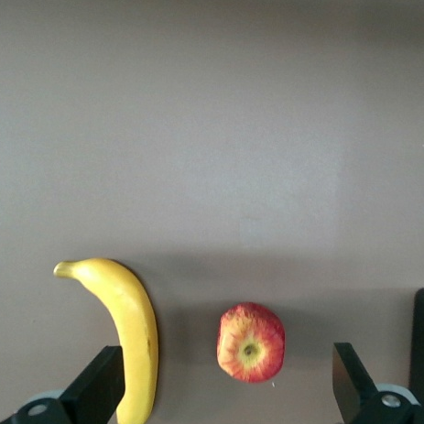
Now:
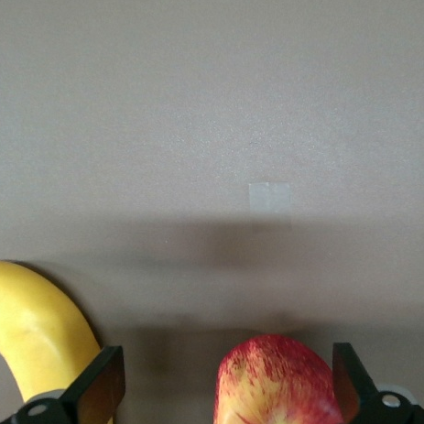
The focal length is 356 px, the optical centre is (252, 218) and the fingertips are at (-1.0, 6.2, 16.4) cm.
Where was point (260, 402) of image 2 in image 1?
[241, 327]
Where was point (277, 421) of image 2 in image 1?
[249, 337]
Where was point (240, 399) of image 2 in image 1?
[232, 327]
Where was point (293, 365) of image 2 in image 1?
[259, 313]
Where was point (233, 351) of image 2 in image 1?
[228, 309]
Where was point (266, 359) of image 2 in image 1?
[246, 310]
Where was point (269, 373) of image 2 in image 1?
[246, 315]
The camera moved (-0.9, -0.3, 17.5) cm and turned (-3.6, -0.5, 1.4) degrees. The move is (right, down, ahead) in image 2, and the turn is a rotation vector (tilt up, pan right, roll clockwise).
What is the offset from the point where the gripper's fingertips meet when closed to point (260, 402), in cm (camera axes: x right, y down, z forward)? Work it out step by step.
Same point in image 1: (241, 327)
Lens distortion: small
With the camera's turn undone = (241, 327) rotated by (3.6, 0.5, -1.4) degrees = (247, 303)
Parallax in y = 303 − 402 = -99 px
Pixels from centre = 303 − 218 = 85 px
Depth = (focal length × move down − pixels from centre × move ahead) / parallax = (356 × (-0.3) − 85 × 17.5) / (-99) = (-106.8 − 1487.5) / (-99) = -1594.3 / (-99) = 16.1 cm
Right of the camera = (x − centre x) × depth / focal length = (260 − 252) × 16.1 / 356 = 0.4 cm
Down from the camera = (y − centre y) × depth / focal length = (402 − 218) × 16.1 / 356 = 8.3 cm
From the fingertips = (right, down, depth) − fingertips = (0.4, 8.3, 16.1) − (-1.0, 6.2, 16.4) = (1.4, 2.1, -0.3) cm
If I closed now, would that point be between the fingertips? no
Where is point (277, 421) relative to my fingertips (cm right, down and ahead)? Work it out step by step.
Same point in image 1: (249, 337)
Lens distortion: small
With the camera's turn undone = (249, 337) rotated by (3.6, 0.5, -1.4) degrees = (255, 313)
Parallax in y = 313 − 421 = -108 px
Pixels from centre = 313 − 218 = 95 px
Depth = (focal length × move down − pixels from centre × move ahead) / parallax = (356 × (-0.3) − 95 × 17.5) / (-108) = (-106.8 − 1662.5) / (-108) = -1769.3 / (-108) = 16.4 cm
Right of the camera ≈ 1.1 cm
Down from the camera ≈ 9.5 cm
From the fingertips = (right, down, depth) − fingertips = (1.1, 9.5, 16.4) − (-1.0, 6.2, 16.4) = (2.1, 3.3, 0.0) cm
If I closed now, would that point be between the fingertips? no
